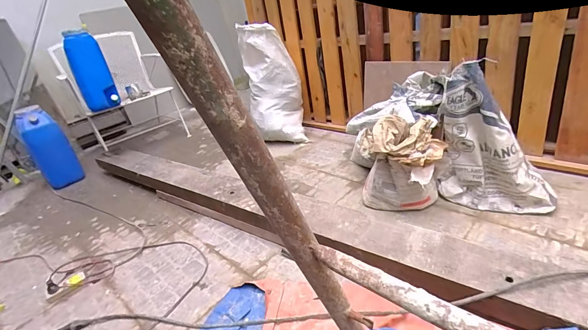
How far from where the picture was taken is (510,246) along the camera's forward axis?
0.91 meters

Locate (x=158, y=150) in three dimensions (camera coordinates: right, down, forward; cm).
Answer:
(-80.0, -8.6, 191.3)

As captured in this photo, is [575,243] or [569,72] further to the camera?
[569,72]

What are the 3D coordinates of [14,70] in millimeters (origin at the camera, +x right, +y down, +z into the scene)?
(-1690, -575, 1956)

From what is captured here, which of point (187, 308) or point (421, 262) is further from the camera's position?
point (187, 308)

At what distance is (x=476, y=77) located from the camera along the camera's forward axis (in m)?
0.90

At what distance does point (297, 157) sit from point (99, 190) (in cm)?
102.4

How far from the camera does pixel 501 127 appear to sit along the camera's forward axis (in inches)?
36.99

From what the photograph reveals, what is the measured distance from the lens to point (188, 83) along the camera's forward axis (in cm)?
26.4

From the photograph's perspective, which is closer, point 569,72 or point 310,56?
point 569,72

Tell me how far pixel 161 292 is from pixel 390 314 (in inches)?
26.86

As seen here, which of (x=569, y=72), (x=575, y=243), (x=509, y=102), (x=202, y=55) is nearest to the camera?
(x=202, y=55)

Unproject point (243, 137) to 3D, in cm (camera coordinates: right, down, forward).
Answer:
(-4.8, -2.6, 30.7)

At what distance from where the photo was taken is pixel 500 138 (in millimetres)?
934

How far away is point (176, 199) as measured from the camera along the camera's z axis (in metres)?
1.44

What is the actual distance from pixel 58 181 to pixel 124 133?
57.2cm

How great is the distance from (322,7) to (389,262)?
4.088ft

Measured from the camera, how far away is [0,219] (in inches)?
61.07

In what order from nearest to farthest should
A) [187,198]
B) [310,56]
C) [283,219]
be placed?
[283,219] < [187,198] < [310,56]

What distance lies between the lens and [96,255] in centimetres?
118.1

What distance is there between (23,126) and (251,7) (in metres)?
1.30

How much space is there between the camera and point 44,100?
80.29 inches

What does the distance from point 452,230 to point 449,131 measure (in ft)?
1.01
